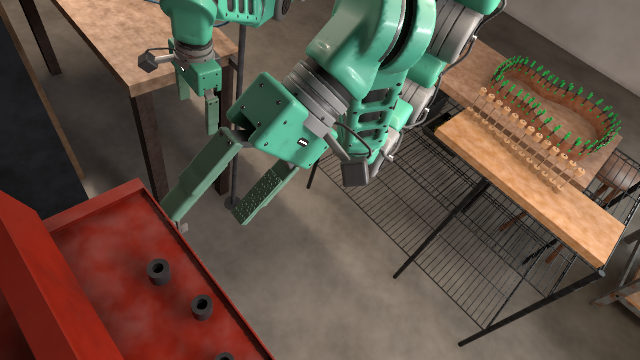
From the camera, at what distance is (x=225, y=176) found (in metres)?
2.089

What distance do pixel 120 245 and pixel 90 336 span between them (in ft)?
0.611

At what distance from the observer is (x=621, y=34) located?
154.74 inches

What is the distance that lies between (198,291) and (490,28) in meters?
4.673

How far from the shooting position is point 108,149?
2.232 meters

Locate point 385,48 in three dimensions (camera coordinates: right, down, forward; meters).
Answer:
(0.055, -0.111, 0.317)

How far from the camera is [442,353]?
1.926 meters

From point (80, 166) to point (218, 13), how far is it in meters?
1.917

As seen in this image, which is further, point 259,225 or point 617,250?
point 617,250

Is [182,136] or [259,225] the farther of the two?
[182,136]

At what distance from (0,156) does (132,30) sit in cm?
65.1

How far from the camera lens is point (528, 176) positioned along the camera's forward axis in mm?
1402

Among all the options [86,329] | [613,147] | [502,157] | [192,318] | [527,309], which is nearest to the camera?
[86,329]

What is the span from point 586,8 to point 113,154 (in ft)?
15.716

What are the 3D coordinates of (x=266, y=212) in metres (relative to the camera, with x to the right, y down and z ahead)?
(-0.314, 0.191, 2.204)

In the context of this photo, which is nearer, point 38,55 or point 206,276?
point 206,276

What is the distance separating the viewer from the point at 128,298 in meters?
0.552

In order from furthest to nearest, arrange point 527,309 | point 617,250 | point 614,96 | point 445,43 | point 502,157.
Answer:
point 614,96, point 617,250, point 527,309, point 502,157, point 445,43

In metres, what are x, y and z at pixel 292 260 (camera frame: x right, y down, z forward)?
(-0.151, 0.441, 2.057)

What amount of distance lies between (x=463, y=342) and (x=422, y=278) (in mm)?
385

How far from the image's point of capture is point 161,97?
101.23 inches

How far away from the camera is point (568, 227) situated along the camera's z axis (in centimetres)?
128.7

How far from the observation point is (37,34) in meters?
2.250
